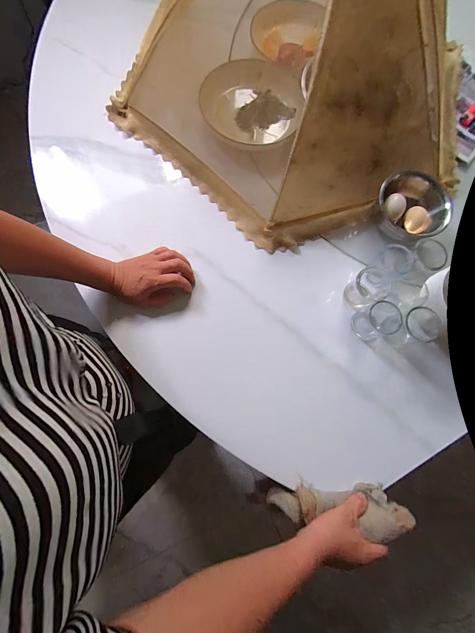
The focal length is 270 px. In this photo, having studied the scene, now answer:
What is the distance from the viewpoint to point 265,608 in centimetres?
27.5

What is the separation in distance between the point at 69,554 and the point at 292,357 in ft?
1.20

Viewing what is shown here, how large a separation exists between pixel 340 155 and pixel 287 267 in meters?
0.21

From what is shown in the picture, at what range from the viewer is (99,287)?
415mm

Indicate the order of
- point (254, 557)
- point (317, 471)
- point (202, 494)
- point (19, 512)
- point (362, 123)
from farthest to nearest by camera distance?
1. point (202, 494)
2. point (362, 123)
3. point (317, 471)
4. point (254, 557)
5. point (19, 512)

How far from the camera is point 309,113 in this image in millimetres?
404

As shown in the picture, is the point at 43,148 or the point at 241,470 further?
the point at 241,470

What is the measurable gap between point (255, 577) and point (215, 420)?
7.44 inches

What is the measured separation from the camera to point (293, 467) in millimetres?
417

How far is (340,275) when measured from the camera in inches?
19.22

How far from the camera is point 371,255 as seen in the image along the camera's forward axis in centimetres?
49.0

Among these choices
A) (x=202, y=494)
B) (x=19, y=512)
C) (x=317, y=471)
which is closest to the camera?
(x=19, y=512)

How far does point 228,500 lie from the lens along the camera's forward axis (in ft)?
3.58

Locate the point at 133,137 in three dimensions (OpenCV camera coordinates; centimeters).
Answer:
(-20.8, -35.8, 53.8)

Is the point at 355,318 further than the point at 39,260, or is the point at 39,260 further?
the point at 355,318

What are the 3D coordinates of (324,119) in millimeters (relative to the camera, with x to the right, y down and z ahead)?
(138, -313, 427)

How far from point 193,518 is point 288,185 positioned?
120.0 cm

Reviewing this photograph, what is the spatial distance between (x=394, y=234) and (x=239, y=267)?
28.5 cm

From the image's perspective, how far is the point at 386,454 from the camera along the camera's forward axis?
441 millimetres

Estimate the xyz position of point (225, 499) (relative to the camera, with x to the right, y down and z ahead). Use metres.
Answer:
(-0.051, 0.744, 1.097)

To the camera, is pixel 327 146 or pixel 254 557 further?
pixel 327 146

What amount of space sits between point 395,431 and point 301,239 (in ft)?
1.22

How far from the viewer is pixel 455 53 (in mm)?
655
